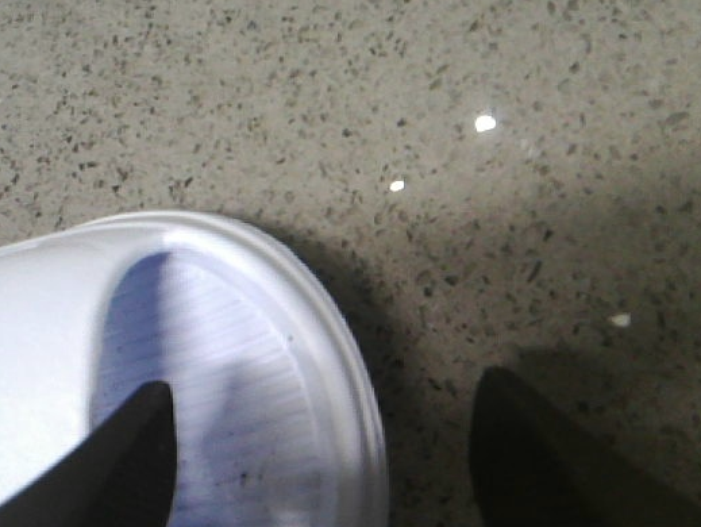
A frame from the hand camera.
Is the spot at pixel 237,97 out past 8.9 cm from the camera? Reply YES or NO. YES.
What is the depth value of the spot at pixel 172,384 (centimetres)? 14.1 cm.
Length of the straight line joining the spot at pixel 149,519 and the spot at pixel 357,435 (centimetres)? 4.0 cm.
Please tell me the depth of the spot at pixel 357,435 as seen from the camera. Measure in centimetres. 12.2 cm.
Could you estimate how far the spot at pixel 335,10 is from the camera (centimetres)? 17.5 cm.
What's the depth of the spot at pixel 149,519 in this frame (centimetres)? 9.6 cm.
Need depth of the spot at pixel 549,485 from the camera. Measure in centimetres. 8.5 cm.
